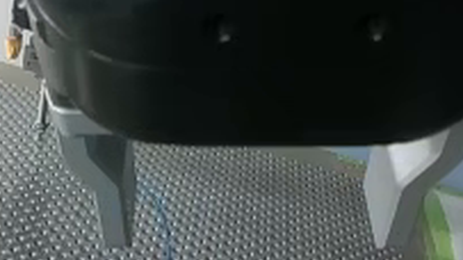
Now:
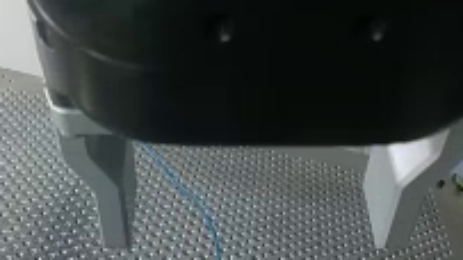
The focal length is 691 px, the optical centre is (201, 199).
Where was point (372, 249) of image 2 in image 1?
[324, 242]
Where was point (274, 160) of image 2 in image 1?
[234, 153]
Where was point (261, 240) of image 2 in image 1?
[216, 231]
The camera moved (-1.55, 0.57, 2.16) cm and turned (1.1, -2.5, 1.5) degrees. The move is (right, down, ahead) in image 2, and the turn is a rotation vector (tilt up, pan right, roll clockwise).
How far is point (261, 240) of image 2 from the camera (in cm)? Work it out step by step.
Match in image 1: (216, 231)
Lens distortion: small
Corrected for the turn = (216, 231) rotated by (-1.1, 2.5, -1.5) degrees = (247, 244)
Disparity in x = 247 − 261 = -14 px
Pixels from centre = 247 − 201 = 46 px
Depth = (focal length × move right − pixels from centre × move ahead) / disparity = (691 × (-1.55) − 46 × 2.16) / (-14) = (-1071.05 − 99.36) / (-14) = -1170.41 / (-14) = 83.6 cm
